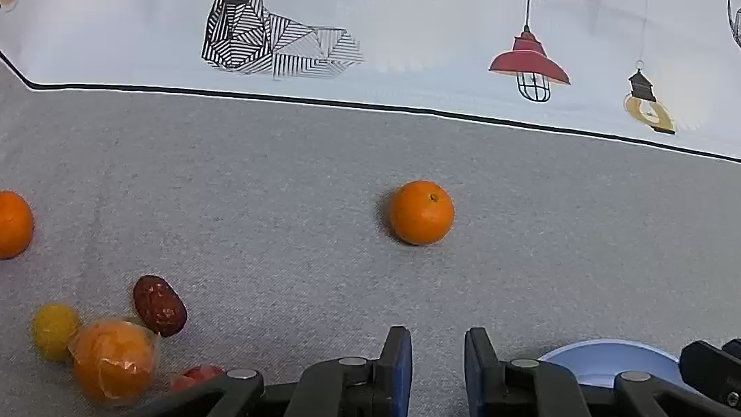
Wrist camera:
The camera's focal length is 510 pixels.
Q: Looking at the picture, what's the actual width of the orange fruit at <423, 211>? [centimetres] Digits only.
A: 3.8
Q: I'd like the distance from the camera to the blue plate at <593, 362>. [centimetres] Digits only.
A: 27.3
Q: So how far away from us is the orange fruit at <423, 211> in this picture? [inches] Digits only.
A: 11.6
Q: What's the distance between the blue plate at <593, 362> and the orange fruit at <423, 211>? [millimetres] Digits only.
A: 132
